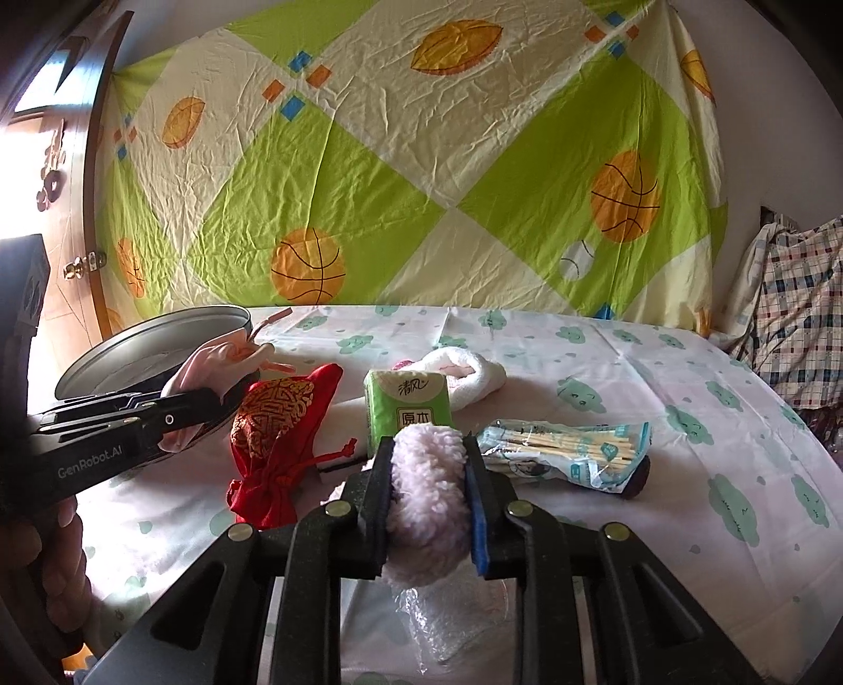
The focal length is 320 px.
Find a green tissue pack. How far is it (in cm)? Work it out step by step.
Pixel: (409, 406)
Edge pixels: (366, 413), (450, 406)
Apparent size = √((450 − 366)² + (413 − 406)²) = 84 px
Actual size ≈ 4.9 cm
Depth = focal length × actual size ÷ apparent size = 320 × 4.9 ÷ 84 = 18.7 cm
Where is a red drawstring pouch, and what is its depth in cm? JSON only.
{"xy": [280, 438], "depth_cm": 17.1}
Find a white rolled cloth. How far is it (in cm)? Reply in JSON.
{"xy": [469, 374], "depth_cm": 21.6}
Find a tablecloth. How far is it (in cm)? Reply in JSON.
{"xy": [685, 475], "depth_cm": 17.1}
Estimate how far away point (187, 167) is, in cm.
43.0
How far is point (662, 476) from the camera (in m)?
0.17
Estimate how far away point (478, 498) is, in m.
0.08
